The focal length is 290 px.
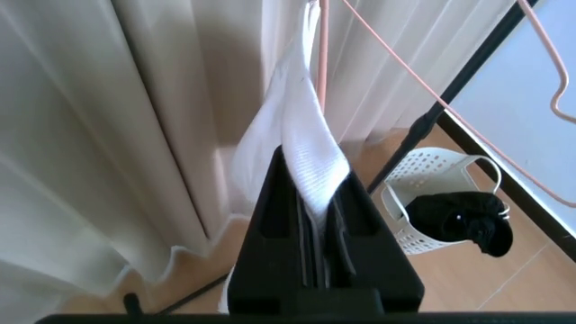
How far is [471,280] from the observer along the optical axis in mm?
1235

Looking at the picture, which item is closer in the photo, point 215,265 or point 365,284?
point 365,284

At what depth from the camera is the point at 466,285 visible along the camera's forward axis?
1.220 metres

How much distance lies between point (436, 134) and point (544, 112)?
49.0 centimetres

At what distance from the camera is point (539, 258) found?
51.91 inches

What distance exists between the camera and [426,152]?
120.9 centimetres

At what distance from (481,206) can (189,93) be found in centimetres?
103.5

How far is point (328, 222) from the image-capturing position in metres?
0.092

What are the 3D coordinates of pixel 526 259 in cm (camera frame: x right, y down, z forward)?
(108.9, 44.7, 130.9)

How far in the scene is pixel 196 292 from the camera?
109.6cm

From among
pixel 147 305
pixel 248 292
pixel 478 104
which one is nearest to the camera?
pixel 248 292

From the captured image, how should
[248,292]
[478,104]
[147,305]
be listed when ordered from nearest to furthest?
1. [248,292]
2. [147,305]
3. [478,104]

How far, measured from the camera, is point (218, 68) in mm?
555

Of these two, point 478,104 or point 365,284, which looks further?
point 478,104

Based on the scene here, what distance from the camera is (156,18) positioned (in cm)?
41.3

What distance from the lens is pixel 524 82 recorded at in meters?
1.258

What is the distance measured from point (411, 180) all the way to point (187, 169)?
105.6cm

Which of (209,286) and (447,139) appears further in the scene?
(447,139)

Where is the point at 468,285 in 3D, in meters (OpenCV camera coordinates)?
(0.769, 0.527, 1.221)

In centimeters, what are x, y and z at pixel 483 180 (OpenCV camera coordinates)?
(104.3, 10.1, 153.1)

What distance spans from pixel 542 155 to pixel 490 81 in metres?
0.408

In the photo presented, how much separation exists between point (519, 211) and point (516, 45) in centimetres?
80.1

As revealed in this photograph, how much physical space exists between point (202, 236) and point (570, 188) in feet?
5.162
